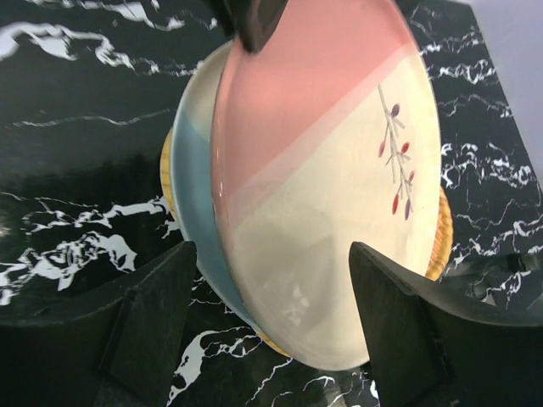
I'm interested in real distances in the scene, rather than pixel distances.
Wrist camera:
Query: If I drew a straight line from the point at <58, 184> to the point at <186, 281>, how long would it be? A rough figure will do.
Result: 5 inches
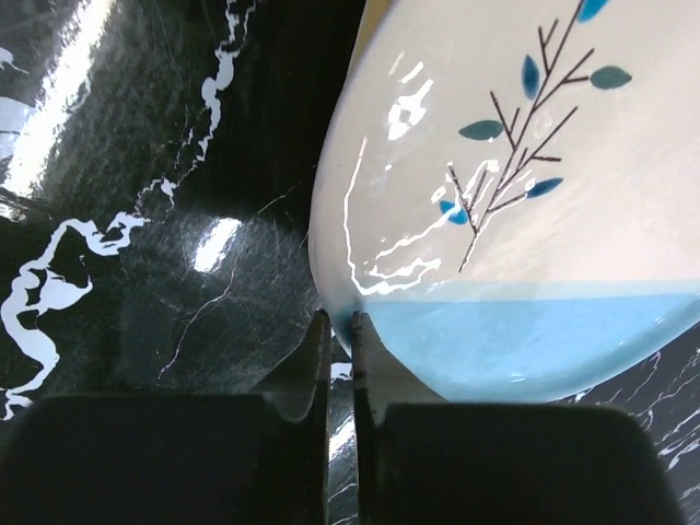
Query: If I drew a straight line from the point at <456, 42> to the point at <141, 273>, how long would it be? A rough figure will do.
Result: 5 inches
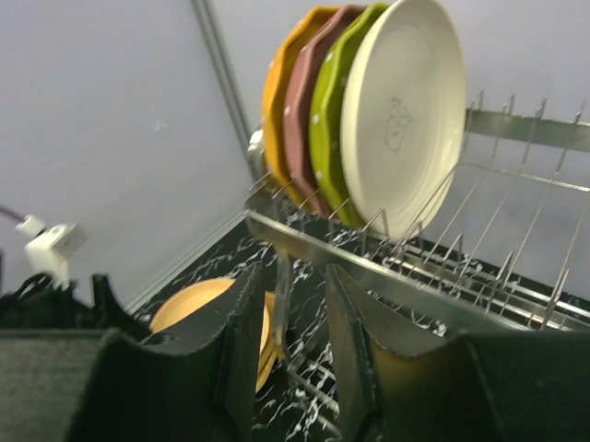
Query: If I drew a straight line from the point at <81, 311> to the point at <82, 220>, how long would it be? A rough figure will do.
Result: 14 inches
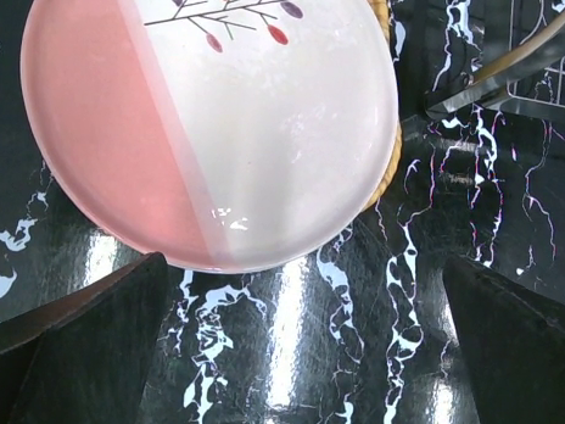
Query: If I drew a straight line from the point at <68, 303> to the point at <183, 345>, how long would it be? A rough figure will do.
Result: 9 inches
